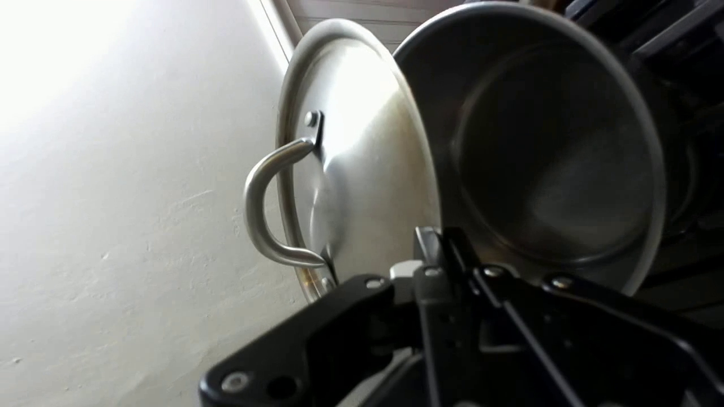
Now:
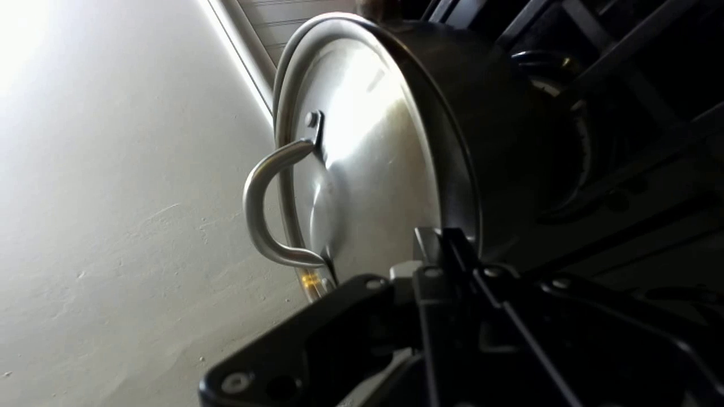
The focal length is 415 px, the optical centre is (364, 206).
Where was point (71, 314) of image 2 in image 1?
[91, 298]
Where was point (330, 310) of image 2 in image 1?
on the gripper
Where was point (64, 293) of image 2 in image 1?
[85, 274]
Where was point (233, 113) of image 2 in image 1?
[271, 104]
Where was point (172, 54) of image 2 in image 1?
[212, 35]
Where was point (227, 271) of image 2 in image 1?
[258, 267]
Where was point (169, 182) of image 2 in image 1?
[203, 167]
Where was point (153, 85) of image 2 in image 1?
[191, 64]
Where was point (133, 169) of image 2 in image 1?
[166, 149]
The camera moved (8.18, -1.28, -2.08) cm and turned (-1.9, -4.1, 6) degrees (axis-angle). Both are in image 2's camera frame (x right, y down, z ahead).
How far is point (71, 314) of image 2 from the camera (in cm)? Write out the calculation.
Match in image 1: (91, 298)
Lens distortion: small
Corrected for the turn = (91, 298) rotated by (1.9, 4.1, -6) degrees = (143, 305)
Shift in x = 143 - 71 = 72 px
Pixels from centre = 143 - 364 = -221 px
Depth = (focal length * move right - pixels from centre * move ahead) / shift = (415 * 8.18 - (-221) * (-2.08)) / 72 = (3394.7 - 459.68) / 72 = 2935.02 / 72 = 40.8 cm
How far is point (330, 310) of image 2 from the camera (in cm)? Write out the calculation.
Match in image 1: it moves with the camera, so can't triangulate
Estimated depth ≈ 10.8 cm
